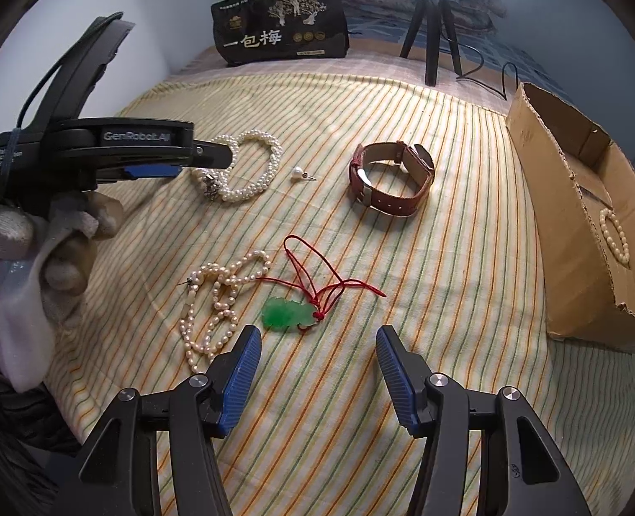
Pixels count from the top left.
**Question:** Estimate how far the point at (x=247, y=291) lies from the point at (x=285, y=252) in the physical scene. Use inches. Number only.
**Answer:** 1.3

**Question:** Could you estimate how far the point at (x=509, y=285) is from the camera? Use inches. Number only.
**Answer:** 5.0

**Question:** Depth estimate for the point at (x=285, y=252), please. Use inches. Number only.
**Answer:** 6.1

